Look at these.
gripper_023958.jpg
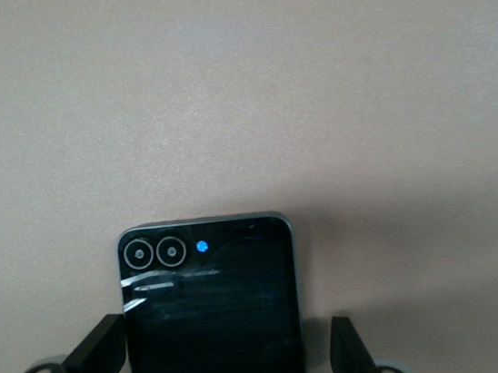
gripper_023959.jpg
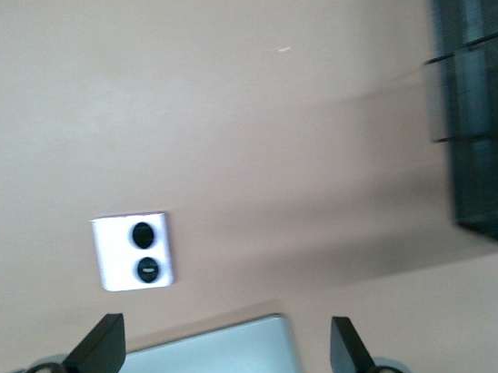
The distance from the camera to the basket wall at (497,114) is 29.5 cm.
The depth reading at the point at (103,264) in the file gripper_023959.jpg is 40.2 cm.
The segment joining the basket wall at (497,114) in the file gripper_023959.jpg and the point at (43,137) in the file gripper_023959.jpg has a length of 45.1 cm.
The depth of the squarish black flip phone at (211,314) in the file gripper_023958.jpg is 13.6 cm.
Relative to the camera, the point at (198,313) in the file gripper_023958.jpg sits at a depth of 13.6 cm.
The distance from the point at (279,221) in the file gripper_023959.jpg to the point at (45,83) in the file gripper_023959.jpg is 30.1 cm.
